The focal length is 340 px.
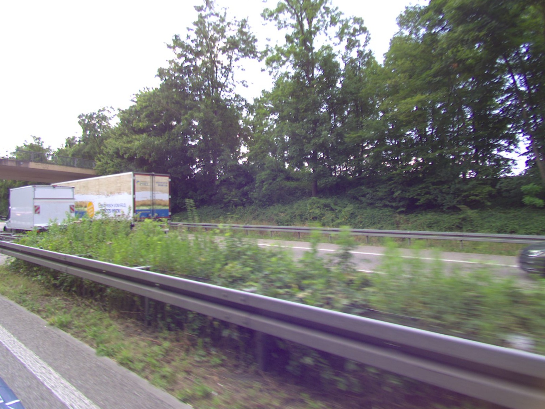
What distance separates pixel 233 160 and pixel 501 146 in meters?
18.9

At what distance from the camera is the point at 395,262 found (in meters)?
11.4

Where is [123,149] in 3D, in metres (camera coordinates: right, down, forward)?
(-13.82, -4.96, 30.70)

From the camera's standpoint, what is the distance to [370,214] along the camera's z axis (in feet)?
66.6

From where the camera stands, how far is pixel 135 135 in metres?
34.7

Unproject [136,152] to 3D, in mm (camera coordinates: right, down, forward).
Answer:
(-13101, -4828, 32111)

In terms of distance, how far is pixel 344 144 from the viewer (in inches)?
934

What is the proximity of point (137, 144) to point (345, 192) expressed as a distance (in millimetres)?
16775

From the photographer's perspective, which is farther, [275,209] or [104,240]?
[275,209]

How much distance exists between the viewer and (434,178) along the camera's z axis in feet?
61.2

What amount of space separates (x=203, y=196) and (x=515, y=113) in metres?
23.9

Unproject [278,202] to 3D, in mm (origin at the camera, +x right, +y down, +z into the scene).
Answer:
(421, -162, 26317)

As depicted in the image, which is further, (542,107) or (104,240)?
(542,107)

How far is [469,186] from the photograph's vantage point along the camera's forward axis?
17.4 m

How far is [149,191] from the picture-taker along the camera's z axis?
729 inches

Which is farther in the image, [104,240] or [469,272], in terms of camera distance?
[469,272]

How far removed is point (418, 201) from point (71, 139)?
159 feet

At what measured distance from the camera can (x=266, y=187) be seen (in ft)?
82.1

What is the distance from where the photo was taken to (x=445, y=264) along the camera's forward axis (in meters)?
10.8

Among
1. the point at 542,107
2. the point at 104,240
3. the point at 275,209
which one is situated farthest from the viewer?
the point at 275,209

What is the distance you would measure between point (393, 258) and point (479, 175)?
12125 mm

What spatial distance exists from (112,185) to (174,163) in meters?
10.4

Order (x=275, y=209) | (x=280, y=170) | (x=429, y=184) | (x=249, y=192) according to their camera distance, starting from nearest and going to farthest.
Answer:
(x=429, y=184) < (x=275, y=209) < (x=249, y=192) < (x=280, y=170)
